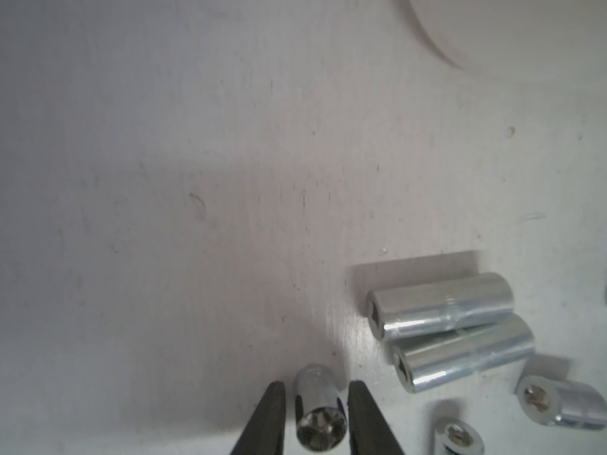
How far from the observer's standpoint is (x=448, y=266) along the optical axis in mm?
96

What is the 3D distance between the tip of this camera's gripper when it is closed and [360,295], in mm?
39

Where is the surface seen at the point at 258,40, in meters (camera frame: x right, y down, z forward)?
(-0.014, -0.052, 0.078)

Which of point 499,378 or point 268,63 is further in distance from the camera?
point 499,378

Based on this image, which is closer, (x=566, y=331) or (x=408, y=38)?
(x=408, y=38)

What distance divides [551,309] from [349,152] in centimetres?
10.4

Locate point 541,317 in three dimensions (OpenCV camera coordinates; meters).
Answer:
(0.098, 0.035, 0.105)

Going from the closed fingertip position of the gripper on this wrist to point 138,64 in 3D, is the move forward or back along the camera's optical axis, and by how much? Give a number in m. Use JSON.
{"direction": "back", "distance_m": 0.018}

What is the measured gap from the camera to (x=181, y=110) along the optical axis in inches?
3.07

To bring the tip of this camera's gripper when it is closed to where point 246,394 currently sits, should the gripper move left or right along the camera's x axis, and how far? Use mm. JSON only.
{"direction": "left", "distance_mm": 20}

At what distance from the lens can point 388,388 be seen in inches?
3.92

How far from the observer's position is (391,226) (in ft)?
0.300

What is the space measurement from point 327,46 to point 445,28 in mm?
38

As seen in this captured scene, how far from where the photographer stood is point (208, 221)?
0.273 feet

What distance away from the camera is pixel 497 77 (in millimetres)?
89

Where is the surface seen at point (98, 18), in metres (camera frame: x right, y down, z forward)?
(-0.057, -0.054, 0.073)

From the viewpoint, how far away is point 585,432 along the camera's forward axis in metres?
0.118

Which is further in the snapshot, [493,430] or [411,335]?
[493,430]

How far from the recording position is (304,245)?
0.289 ft

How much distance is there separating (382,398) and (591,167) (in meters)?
0.115

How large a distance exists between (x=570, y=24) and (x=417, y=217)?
8.1 centimetres

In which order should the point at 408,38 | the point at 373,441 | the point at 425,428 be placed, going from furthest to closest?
the point at 425,428 → the point at 408,38 → the point at 373,441

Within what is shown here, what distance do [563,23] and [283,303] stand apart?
13.2 cm

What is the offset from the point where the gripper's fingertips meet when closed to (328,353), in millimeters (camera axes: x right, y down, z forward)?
(11, -10, 2)

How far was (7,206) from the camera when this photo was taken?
0.247ft

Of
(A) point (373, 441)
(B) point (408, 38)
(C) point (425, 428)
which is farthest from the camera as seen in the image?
(C) point (425, 428)
